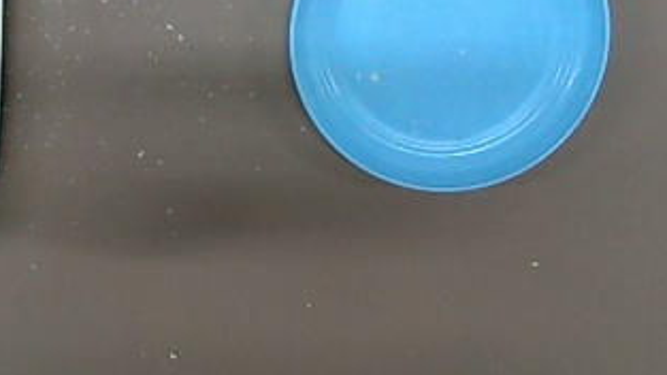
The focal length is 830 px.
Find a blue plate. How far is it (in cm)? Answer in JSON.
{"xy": [448, 22], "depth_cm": 53.1}
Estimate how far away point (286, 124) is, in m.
0.56
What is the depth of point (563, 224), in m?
0.57
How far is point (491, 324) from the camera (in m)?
0.59
